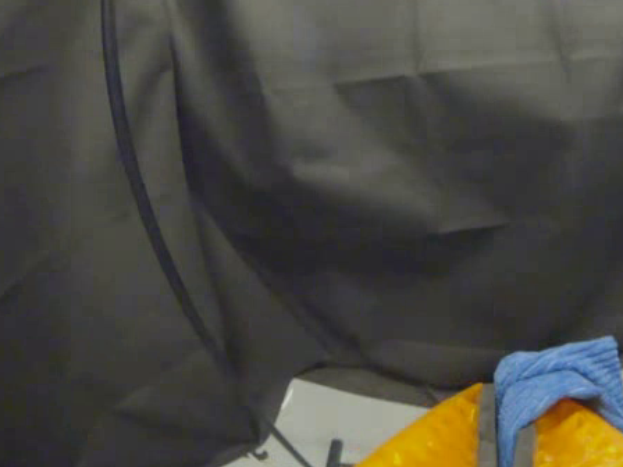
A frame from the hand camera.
Query: Estimate the distance from the camera to the surface at (442, 364). Measure in cm. A rough figure will do. Tell me briefly.
Result: It's about 114 cm away.
Query: What's the distance to the surface at (248, 116) from the camera position in cm? A rough figure will do. Tell me briefly.
Result: The camera is 104 cm from the surface at (248, 116).
Query: What's the camera depth reading for the surface at (479, 370) in cm? A rough figure will do. Tell me briefly.
Result: 111 cm.
Query: Please report the distance between the lens and the surface at (494, 330). Measure in cm. A rough figure will do. Tell me briefly.
Result: Estimated at 104 cm.
Query: distance from the surface at (494, 330) to the surface at (289, 24) in cm? A rough figure will do. Tell me briefly.
Result: It's about 98 cm.
Query: What margin of depth does the surface at (308, 257) have over the surface at (586, 267) in cm? A rough figure will do. Tell me briefly.
Result: The surface at (308, 257) sits 24 cm further back.
Query: is the camera less than 40 cm away from the surface at (289, 24)
Result: no
